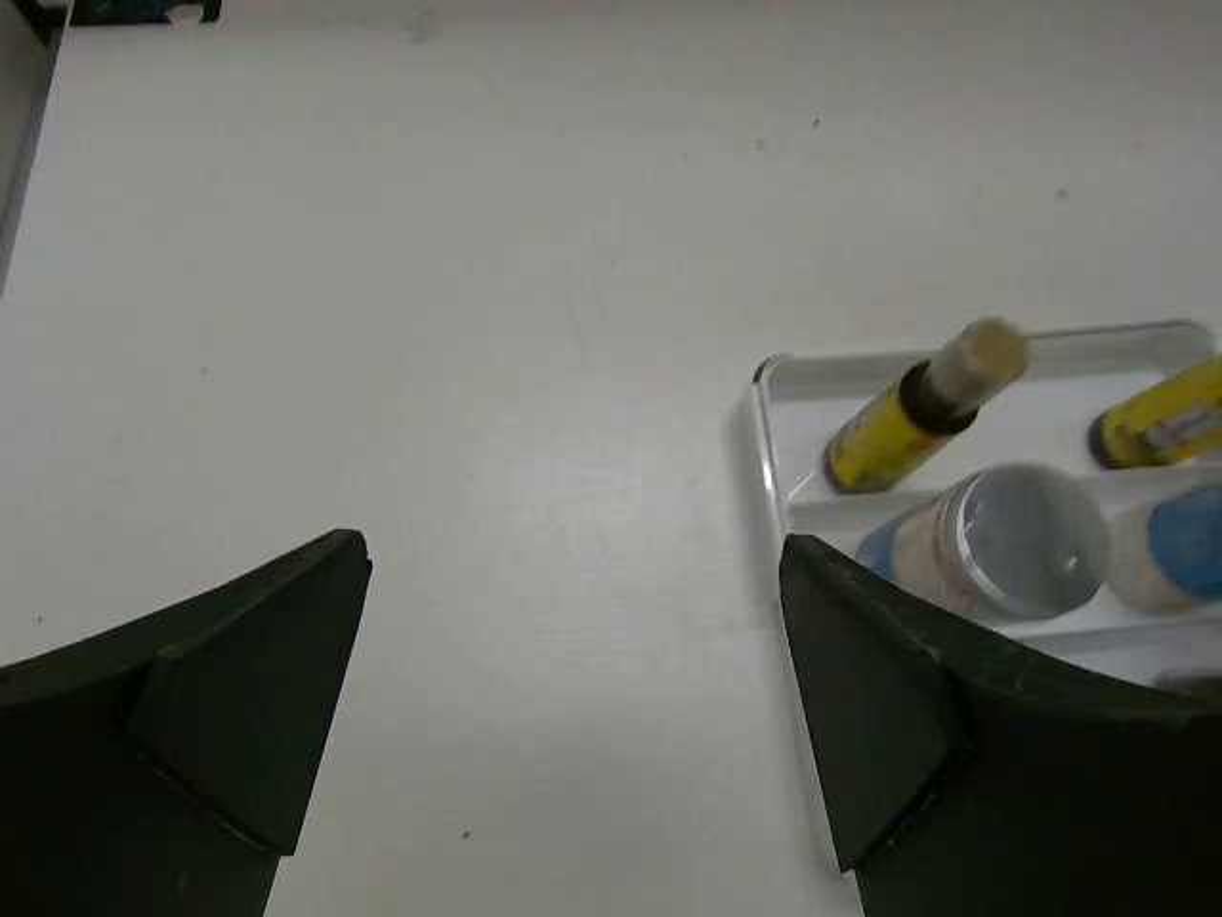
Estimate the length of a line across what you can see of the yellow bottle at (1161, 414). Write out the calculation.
True size ≈ 3.9 cm
Opposite edges: (1149, 389), (1182, 458)
Size in the image = √((1182 - 1149)² + (458 - 389)²) = 76 px
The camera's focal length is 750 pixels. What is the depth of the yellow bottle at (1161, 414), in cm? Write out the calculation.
Depth = focal length · true size / size in the image = 750 · 3.9 / 76 = 38.5 cm
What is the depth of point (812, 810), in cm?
37.9
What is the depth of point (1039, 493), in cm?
26.7
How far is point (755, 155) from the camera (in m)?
0.511
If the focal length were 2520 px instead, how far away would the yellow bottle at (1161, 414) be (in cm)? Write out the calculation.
Depth = focal length · true size / size in the image = 2520 · 3.9 / 76 = 129.3 cm
